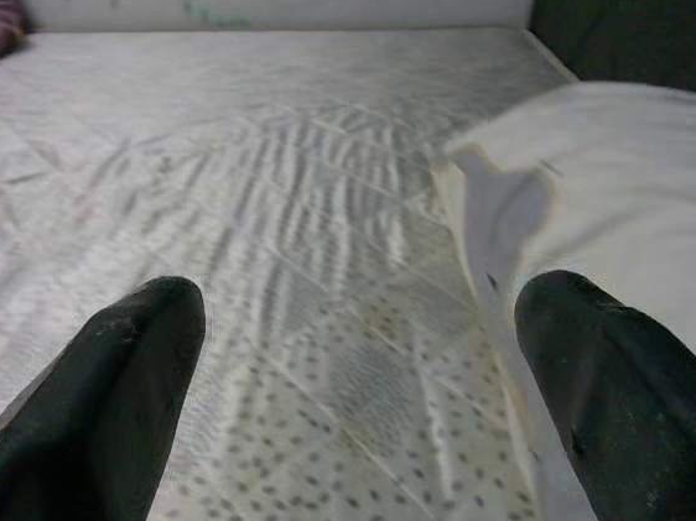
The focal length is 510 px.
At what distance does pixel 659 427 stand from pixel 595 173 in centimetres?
34.4

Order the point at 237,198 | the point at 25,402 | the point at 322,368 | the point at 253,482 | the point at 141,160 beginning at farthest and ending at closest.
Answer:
the point at 141,160
the point at 237,198
the point at 322,368
the point at 253,482
the point at 25,402

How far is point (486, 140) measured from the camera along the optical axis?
0.515 metres

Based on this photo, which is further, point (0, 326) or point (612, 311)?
point (0, 326)

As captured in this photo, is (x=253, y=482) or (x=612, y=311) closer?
(x=612, y=311)

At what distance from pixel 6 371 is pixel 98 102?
2.041ft

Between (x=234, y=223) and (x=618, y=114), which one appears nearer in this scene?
(x=618, y=114)

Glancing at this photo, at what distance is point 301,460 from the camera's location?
1.174ft

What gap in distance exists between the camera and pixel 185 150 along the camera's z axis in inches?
29.09

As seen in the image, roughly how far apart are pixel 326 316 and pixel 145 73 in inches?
30.47

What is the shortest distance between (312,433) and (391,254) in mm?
234

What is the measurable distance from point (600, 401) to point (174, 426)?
7.2cm

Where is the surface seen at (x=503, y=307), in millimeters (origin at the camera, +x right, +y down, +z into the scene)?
(117, 36, 382)

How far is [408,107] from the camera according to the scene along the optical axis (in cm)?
85.7

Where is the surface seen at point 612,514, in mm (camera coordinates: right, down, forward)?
(38, 37, 72)

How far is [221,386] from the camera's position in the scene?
0.407m

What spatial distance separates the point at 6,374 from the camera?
1.359ft

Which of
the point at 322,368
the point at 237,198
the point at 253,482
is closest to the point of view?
the point at 253,482

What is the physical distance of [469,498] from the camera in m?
0.345

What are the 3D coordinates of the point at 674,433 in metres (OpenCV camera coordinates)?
(0.039, 0.021, 0.061)

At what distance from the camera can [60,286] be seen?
50.2 centimetres

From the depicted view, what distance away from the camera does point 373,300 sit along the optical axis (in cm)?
49.6

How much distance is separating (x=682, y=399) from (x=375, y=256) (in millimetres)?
486
